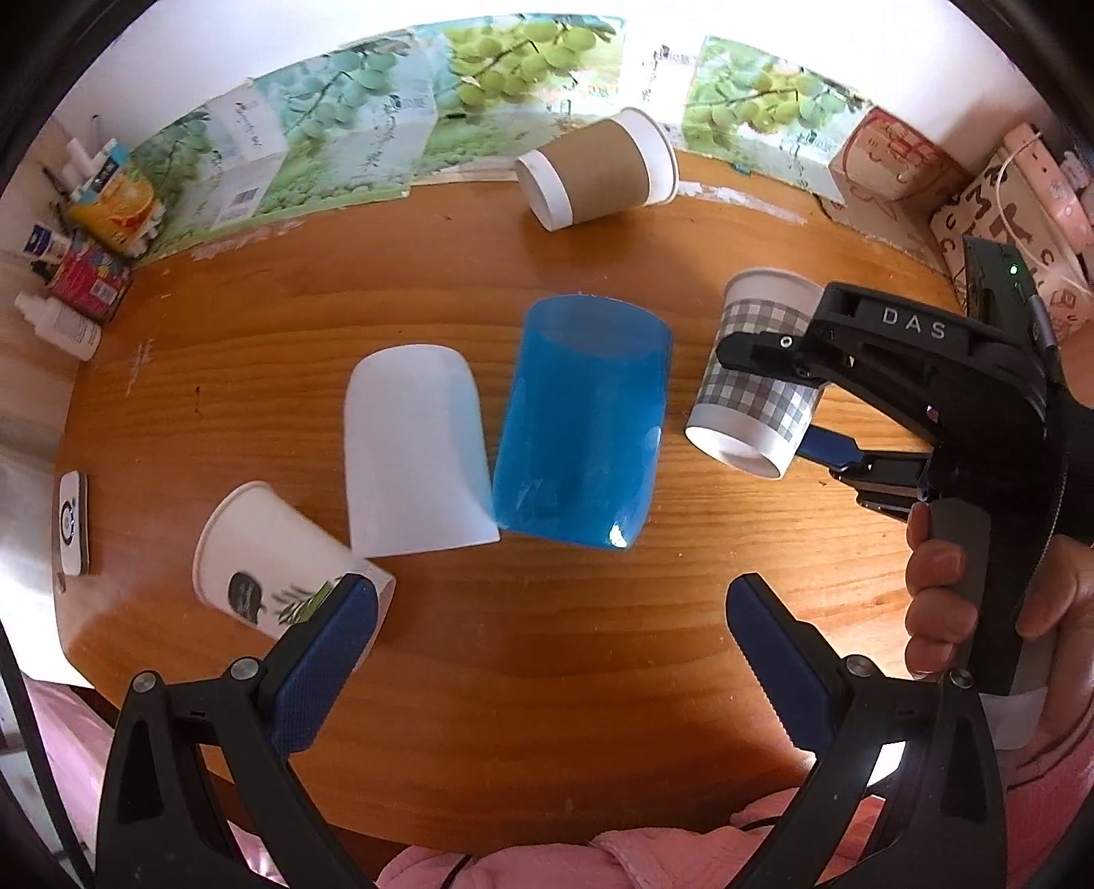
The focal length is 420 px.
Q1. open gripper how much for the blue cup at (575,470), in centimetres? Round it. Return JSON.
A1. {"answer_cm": 6}

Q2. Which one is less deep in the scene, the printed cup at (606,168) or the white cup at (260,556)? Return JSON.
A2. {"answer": "white cup"}

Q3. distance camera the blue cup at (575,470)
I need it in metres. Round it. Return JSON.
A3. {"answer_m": 0.16}

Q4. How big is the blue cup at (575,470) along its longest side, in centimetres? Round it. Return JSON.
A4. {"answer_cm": 10}

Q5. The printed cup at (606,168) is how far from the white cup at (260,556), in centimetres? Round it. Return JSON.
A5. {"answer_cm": 26}

